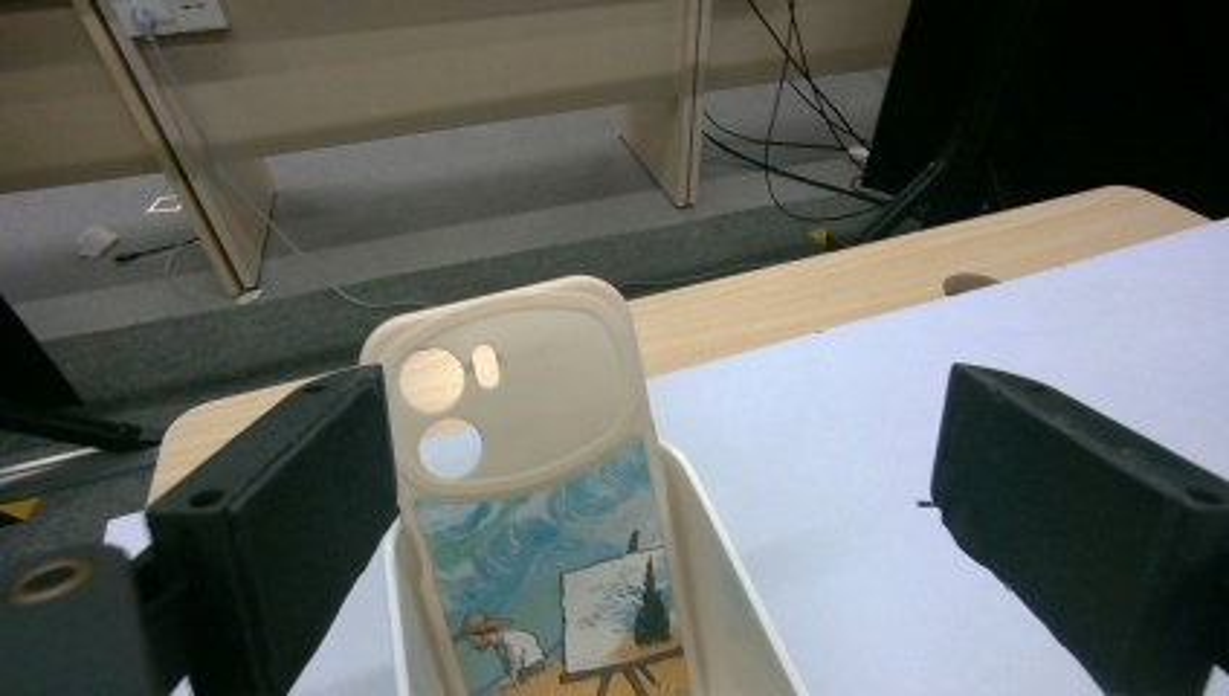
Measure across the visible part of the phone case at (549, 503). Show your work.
Actual size ≈ 8.1 cm
Opposite edges: (407, 534), (665, 478)
Apparent size = sqrt((665 - 407)^2 + (534 - 478)^2) = 264 px
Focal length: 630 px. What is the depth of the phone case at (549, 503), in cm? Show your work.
Depth = focal length * actual size / apparent size = 630 * 8.1 / 264 = 19.3 cm
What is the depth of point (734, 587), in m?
0.182
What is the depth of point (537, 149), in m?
2.170
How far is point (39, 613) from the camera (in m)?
0.051
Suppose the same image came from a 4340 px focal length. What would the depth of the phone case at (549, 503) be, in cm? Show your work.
Depth = focal length * actual size / apparent size = 4340 * 8.1 / 264 = 133.2 cm
